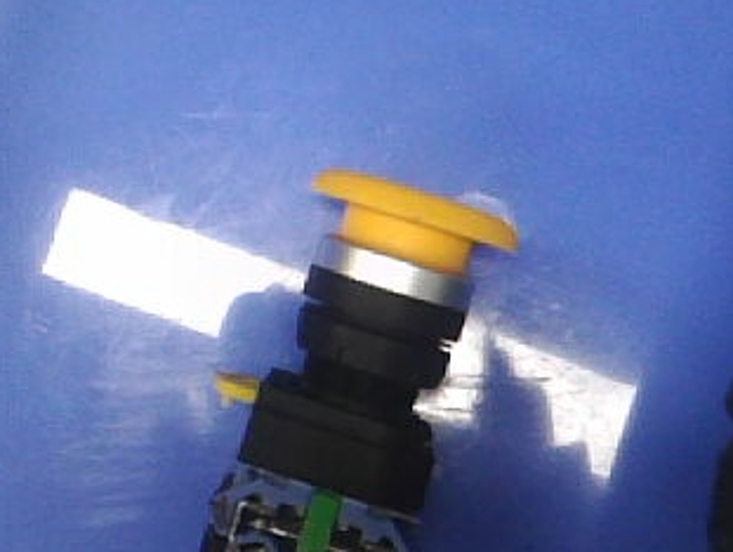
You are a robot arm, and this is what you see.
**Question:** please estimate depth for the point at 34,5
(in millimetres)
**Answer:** The depth is 230 mm.

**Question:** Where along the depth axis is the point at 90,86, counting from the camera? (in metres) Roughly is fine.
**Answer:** Maybe 0.23 m.

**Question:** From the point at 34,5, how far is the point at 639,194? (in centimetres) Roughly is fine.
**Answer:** My estimate is 13 cm.

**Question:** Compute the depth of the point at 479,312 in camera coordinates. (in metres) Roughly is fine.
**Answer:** The camera is 0.23 m from the point at 479,312.

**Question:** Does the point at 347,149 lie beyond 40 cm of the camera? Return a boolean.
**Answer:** false

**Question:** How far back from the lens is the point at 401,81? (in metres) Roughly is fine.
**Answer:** 0.23 m, roughly.

